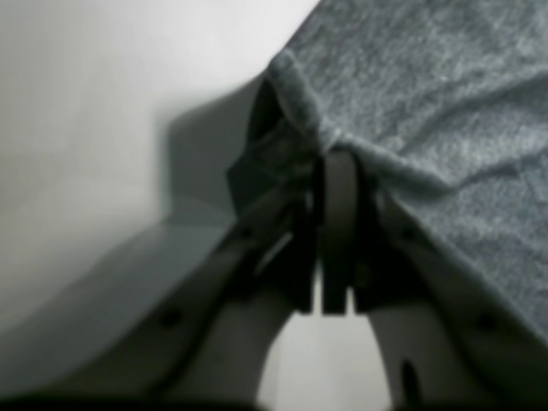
distance camera to the point at (8, 22): 11.0 cm
range to the point at (274, 163): 13.4 cm
the point at (245, 109) observed depth: 13.7 cm
the point at (245, 109) / the point at (49, 1) distance: 6.1 cm
the point at (96, 105) distance to camera: 12.1 cm
real distance the point at (274, 163) to the point at (130, 174): 4.6 cm
less depth (the point at (342, 91) vs the point at (49, 1)): the point at (49, 1)
